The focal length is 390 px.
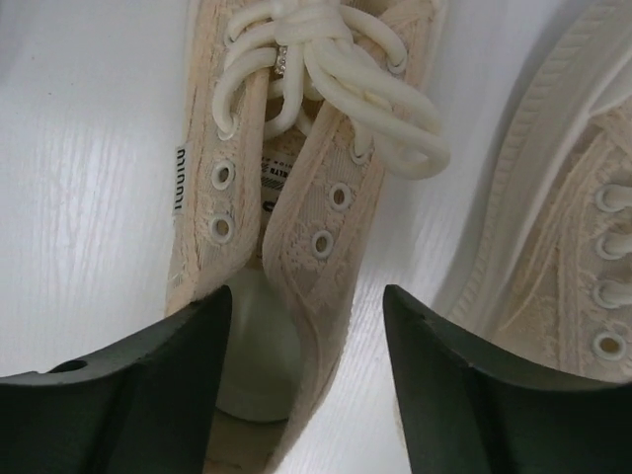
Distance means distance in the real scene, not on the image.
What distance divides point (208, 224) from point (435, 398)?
7.5 cm

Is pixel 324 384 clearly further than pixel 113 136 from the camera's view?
No

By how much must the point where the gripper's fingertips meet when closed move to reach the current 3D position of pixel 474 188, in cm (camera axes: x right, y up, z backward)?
(7.6, 4.4, -2.6)

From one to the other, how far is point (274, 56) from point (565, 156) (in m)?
0.106

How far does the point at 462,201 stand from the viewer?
17.7 cm

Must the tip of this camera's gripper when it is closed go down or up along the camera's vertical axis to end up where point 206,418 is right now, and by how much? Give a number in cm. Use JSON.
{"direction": "down", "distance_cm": 3.3}

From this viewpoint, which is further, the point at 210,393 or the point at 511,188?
the point at 511,188

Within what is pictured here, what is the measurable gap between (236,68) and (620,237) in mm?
127

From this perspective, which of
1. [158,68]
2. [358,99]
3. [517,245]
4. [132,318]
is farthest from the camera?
[132,318]

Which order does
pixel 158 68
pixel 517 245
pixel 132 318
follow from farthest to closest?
pixel 132 318 > pixel 158 68 > pixel 517 245

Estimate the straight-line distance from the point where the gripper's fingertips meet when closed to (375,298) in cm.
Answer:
5.6

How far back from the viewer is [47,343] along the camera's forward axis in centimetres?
21.6

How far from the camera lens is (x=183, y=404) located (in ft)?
0.307

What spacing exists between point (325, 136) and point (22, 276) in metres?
0.195

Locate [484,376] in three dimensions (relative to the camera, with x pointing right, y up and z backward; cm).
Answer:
(2.9, -2.4, -6.6)

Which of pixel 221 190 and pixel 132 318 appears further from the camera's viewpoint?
pixel 132 318

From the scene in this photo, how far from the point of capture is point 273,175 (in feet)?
0.389

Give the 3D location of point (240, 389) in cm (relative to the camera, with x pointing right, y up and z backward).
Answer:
(-2.7, -5.4, -14.0)

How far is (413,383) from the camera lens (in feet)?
0.353

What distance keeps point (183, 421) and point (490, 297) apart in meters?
0.126

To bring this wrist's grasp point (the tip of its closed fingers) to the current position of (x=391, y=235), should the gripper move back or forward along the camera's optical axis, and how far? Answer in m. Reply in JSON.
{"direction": "forward", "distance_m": 0.035}

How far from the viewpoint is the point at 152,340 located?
0.090 metres

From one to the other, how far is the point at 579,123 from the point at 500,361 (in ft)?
0.331

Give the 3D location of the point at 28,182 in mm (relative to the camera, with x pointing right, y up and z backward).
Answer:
(-144, 29, -192)

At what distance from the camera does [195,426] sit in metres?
0.104

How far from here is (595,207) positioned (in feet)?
0.411

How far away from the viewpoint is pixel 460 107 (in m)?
0.167
